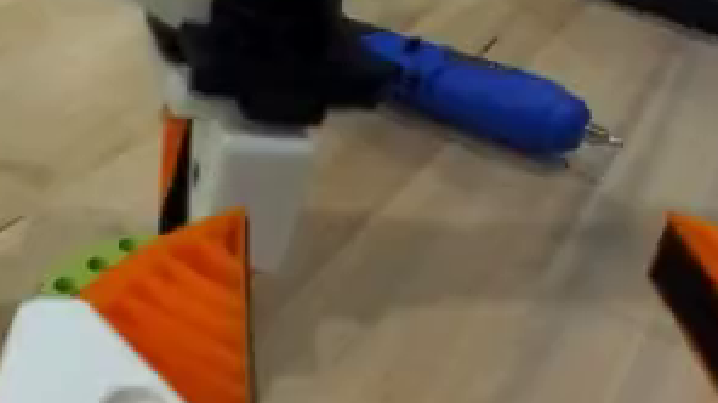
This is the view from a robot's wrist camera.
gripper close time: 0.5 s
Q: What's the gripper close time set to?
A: The gripper close time is 0.5 s.
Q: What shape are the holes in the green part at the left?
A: The holes in the green part are round.
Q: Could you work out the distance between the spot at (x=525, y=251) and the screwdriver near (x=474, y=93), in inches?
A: 4.6
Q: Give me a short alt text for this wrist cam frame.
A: Blue tool on a wooden surface near orange gripper fingers
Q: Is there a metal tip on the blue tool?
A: Yes, there is
